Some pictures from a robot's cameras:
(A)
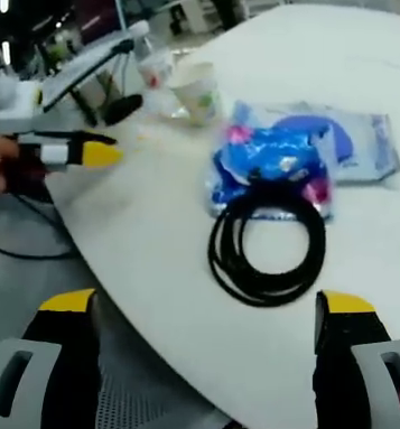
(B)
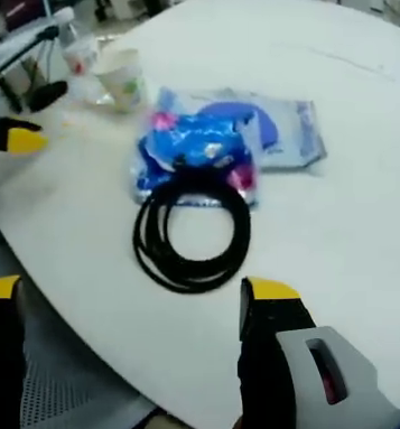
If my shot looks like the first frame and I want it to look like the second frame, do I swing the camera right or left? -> Right.
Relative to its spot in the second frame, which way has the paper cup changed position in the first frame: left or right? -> Right.
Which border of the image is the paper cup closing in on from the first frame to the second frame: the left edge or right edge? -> Left edge.
